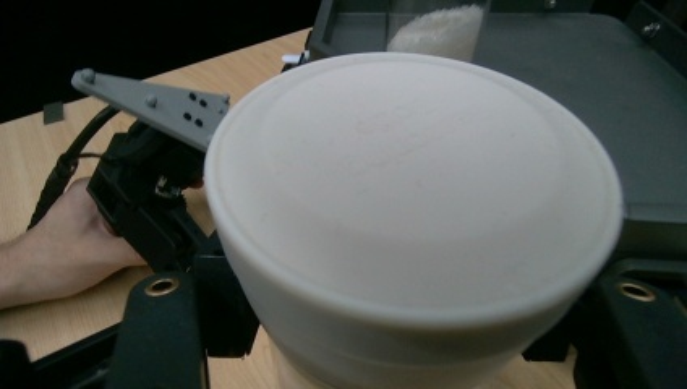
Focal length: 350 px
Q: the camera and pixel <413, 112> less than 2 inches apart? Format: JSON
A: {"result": false}
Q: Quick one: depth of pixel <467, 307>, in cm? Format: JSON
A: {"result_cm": 4.9}
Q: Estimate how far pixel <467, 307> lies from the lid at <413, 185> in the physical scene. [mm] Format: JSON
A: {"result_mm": 23}
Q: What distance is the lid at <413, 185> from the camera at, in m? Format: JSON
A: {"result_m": 0.063}
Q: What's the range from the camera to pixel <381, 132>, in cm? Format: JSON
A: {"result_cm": 7.2}
